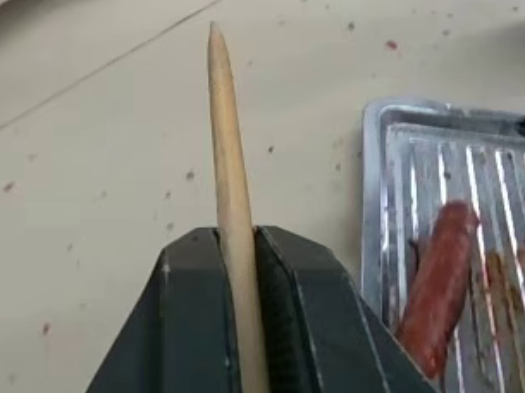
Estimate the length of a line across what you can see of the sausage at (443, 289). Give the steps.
Physical size ≈ 1.8 cm
Opposite edges: (413, 279), (465, 296)
Apparent size = sqrt((465 - 413)^2 + (296 - 279)^2) = 55 px
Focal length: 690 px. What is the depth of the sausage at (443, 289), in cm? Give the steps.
Distance = focal length * physical size / apparent size = 690 * 1.8 / 55 = 22.6 cm
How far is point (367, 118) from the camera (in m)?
0.303
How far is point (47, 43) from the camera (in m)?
0.393
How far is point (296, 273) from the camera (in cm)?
7.8
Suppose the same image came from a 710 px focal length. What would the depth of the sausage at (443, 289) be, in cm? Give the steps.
Distance = focal length * physical size / apparent size = 710 * 1.8 / 55 = 23.2 cm
